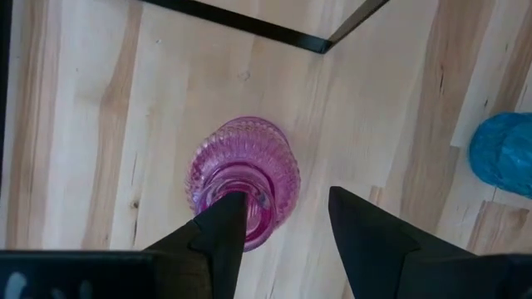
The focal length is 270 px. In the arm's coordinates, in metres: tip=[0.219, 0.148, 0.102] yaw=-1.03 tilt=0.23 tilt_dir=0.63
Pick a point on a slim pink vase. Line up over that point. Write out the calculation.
Slim pink vase: at (244, 162)
Going straight down, the gripper lands at: (290, 188)
Gap right in the image ~ -0.020 m
Gap up in the image ~ 0.013 m
Image right, in the arm's axes = (cos(yaw), sin(yaw)) = (cos(-1.03), sin(-1.03)) = (0.515, -0.857)
Image up, in the arm's axes = (-sin(yaw), cos(yaw)) = (0.857, 0.515)
Move = gap right * image right + gap up * image up = -0.020 * (0.515, -0.857) + 0.013 * (0.857, 0.515) = (0.001, 0.024) m
Target = tip + move = (0.219, 0.148) + (0.001, 0.024) = (0.220, 0.172) m
Length of the move = sqrt(0.001**2 + 0.024**2) = 0.024 m
Lined up already (within 0.02 m)? 0.024 >= 0.02, so no
